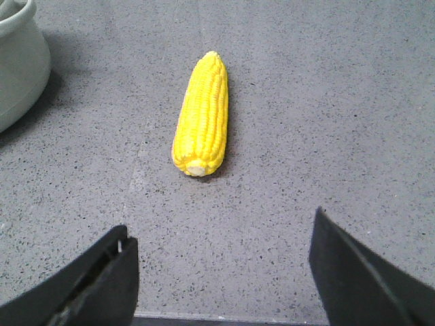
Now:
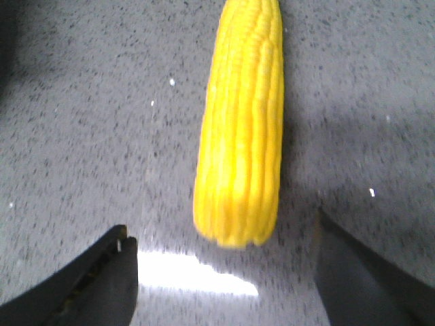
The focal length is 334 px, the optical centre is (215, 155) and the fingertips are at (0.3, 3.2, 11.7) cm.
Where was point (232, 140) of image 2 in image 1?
[198, 110]
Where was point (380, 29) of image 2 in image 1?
[282, 86]
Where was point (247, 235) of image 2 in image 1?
[206, 153]
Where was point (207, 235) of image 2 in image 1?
[181, 156]
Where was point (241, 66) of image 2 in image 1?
[204, 81]
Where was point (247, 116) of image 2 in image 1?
[207, 100]
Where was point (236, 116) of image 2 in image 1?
[201, 100]
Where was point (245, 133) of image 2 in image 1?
[206, 106]
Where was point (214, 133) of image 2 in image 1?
[187, 108]
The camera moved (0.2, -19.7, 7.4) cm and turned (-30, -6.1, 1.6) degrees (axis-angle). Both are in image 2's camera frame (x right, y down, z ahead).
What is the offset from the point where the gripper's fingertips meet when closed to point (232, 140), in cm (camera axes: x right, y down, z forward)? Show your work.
In image 1: (198, 110)
Lens distortion: small
Corrected for the turn = (198, 110) rotated by (30, 6.1, -1.6) degrees = (230, -103)
Shift in y = -103 - 140 = -243 px
Pixels from centre = -103 - 155 = -258 px
Depth = (focal length * move down - pixels from centre * move ahead) / shift = (334 * (-19.7) - (-258) * 7.4) / (-243) = (-6579.8 - (-1909.2)) / (-243) = -4670.6 / (-243) = 19.2 cm
Right of the camera = (x - centre x) * depth / focal length = (232 - 215) * 19.2 / 334 = 1.0 cm
Down from the camera = (y - centre y) * depth / focal length = (140 - 155) * 19.2 / 334 = -0.9 cm
From the fingertips = (right, down, depth) - fingertips = (1.0, -0.9, 19.2) - (0.3, 3.2, 11.7) = (0.7, -4.1, 7.5) cm
Between the fingers? no
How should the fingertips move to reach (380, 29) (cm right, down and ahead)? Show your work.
In image 1: (282, 86)
Lens distortion: small
Corrected for the turn = (282, 86) rotated by (30, 6.1, -1.6) degrees = (343, -153)
Shift in y = -153 - 29 = -182 px
Pixels from centre = -153 - 155 = -308 px
Depth = (focal length * move down - pixels from centre * move ahead) / shift = (334 * (-19.7) - (-308) * 7.4) / (-182) = (-6579.8 - (-2279.2)) / (-182) = -4300.6 / (-182) = 23.6 cm
Right of the camera ~ 11.5 cm
Down from the camera ~ -8.8 cm
From the fingertips = (right, down, depth) - fingertips = (11.5, -8.8, 23.6) - (0.3, 3.2, 11.7) = (11.2, -12.0, 11.9) cm
Between the fingers? no
